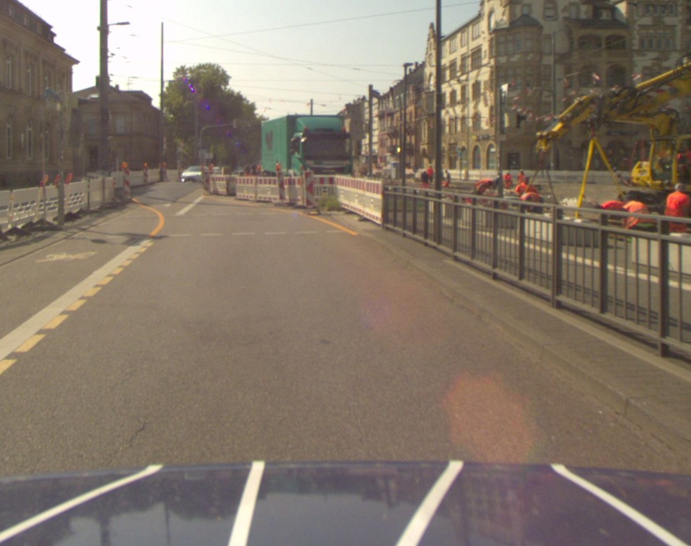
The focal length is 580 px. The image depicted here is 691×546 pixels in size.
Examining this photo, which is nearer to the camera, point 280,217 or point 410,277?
point 410,277

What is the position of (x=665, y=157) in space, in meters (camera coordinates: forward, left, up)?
(21.91, -10.90, 4.20)

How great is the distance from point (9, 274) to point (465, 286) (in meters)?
6.86

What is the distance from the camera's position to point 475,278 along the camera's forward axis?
816 cm

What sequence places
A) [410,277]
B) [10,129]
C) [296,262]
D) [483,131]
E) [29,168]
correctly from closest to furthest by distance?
[410,277], [296,262], [10,129], [29,168], [483,131]

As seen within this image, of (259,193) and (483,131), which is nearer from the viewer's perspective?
(259,193)

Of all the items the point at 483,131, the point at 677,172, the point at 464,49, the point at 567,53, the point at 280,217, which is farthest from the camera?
the point at 464,49

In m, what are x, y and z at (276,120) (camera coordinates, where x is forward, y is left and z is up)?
(25.85, 3.31, 6.96)

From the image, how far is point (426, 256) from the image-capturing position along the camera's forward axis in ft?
32.4

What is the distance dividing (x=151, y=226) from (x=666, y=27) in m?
60.5

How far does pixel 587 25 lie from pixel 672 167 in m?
43.3

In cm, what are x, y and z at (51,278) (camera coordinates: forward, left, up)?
(853, 455, -11)

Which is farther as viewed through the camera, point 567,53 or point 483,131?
point 483,131

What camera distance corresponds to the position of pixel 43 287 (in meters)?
7.86

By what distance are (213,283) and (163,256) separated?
2.70 meters

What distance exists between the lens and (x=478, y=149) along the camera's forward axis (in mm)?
69488

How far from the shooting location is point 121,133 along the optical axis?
71357 millimetres

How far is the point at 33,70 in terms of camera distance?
3558 cm

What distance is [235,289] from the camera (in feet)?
25.5

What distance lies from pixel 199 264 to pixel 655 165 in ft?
62.6

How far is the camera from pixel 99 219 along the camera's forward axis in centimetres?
1672

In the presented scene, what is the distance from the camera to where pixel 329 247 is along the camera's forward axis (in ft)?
37.0

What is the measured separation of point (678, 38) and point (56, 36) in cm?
5724
